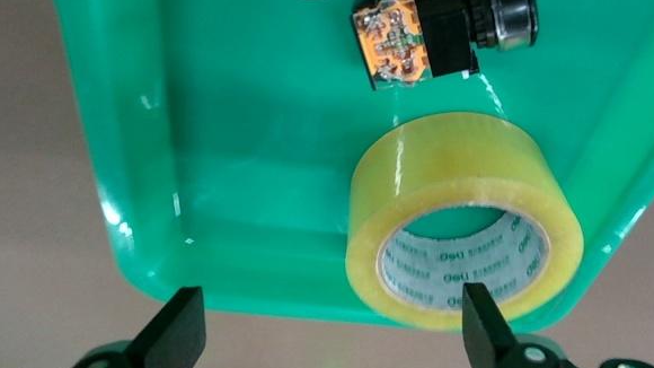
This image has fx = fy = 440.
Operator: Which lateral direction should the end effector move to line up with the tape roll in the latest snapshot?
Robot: right
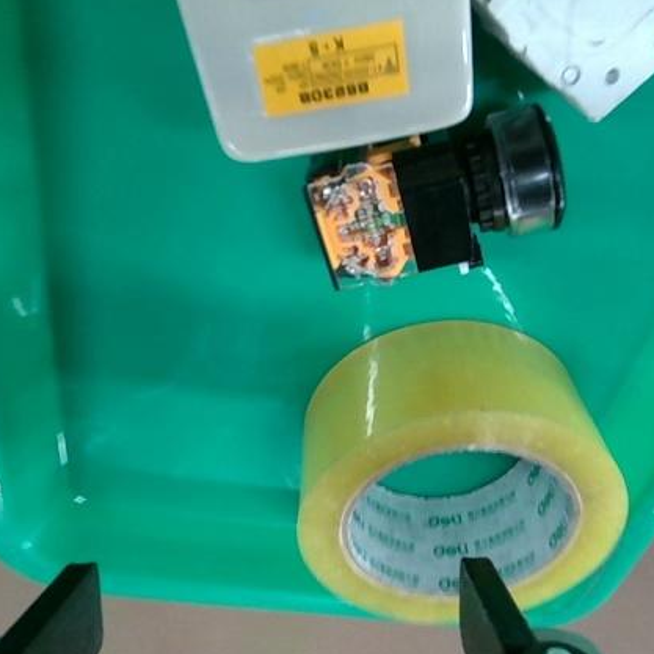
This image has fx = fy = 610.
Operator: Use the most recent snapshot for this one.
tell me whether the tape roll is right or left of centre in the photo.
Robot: right
